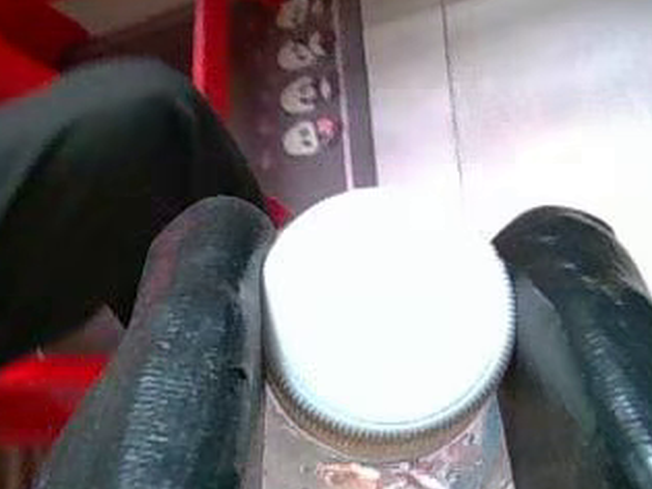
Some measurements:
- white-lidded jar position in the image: (386,374)
